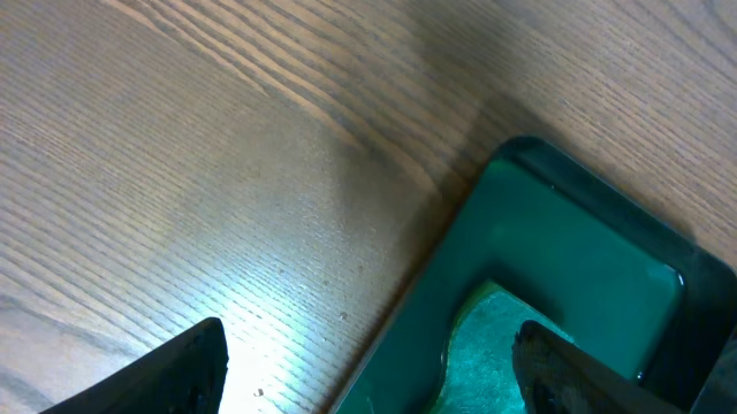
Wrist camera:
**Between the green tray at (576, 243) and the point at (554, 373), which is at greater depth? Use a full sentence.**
Between the green tray at (576, 243) and the point at (554, 373), the greater distance from the camera belongs to the green tray at (576, 243).

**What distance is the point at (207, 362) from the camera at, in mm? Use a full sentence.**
The point at (207, 362) sits 85mm from the camera.

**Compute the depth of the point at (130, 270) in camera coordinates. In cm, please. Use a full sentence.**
The point at (130, 270) lies at roughly 23.5cm from the camera.

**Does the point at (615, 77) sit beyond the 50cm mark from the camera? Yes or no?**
No

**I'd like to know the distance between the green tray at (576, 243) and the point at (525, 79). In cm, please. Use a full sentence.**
From the green tray at (576, 243) to the point at (525, 79) it is 12.1cm.

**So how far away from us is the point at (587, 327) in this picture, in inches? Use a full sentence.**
In this image, the depth of the point at (587, 327) is roughly 10.2in.

